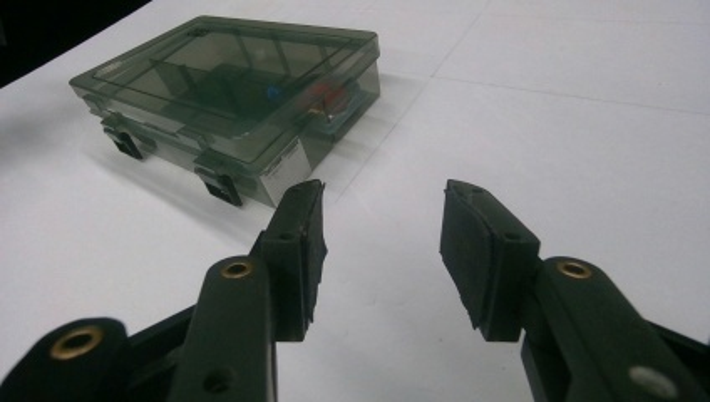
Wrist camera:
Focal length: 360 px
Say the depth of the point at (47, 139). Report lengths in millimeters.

Close to 339 mm.

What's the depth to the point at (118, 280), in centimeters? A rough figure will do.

That's 21 cm.

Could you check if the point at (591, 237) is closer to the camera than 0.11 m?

No

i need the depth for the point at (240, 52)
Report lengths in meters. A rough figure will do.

I'd say 0.34 m.

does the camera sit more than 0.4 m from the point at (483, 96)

No

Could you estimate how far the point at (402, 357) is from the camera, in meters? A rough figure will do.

Estimated at 0.15 m.

